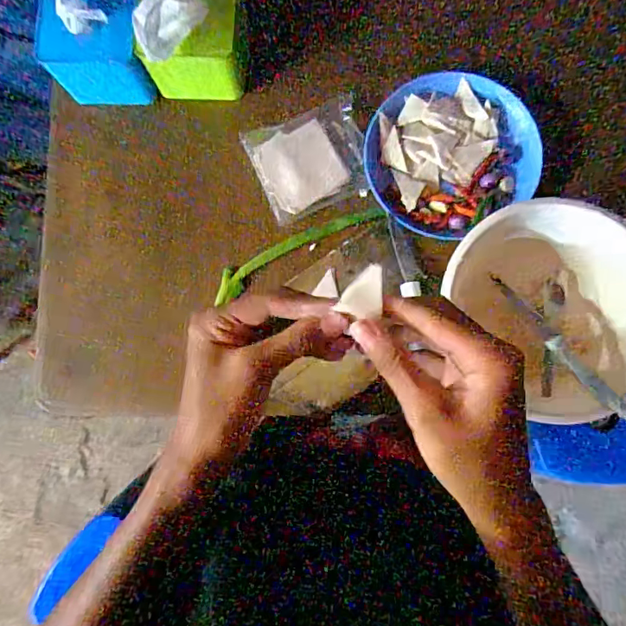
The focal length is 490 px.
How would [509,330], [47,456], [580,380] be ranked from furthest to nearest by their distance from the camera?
[47,456] > [509,330] > [580,380]

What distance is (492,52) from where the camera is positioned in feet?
2.04

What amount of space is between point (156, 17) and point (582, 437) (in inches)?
25.67

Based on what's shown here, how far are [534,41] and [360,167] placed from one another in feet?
0.82

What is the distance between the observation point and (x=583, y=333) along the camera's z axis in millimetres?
609

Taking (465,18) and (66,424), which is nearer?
(465,18)

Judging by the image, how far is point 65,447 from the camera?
1.45 m

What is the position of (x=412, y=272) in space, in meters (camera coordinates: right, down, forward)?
(0.125, -0.051, 0.617)

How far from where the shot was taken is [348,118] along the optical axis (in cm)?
66.5

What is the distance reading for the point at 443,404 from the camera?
0.26 metres

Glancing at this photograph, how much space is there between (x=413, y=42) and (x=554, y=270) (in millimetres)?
348

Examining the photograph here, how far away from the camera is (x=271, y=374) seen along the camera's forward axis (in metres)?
0.28

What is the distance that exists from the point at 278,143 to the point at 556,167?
358 millimetres

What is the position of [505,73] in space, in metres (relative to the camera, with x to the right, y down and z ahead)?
(0.245, -0.306, 0.623)

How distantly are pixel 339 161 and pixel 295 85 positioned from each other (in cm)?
11.6

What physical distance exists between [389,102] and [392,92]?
0.02m

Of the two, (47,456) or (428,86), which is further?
(47,456)

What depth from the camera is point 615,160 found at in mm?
551

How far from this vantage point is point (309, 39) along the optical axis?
0.64 metres

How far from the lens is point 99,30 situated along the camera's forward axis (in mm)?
632

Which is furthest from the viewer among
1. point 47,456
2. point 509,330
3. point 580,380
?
point 47,456

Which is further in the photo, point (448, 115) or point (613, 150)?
point (448, 115)

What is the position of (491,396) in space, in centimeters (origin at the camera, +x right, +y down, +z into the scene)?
(9.3, 4.4, 25.5)
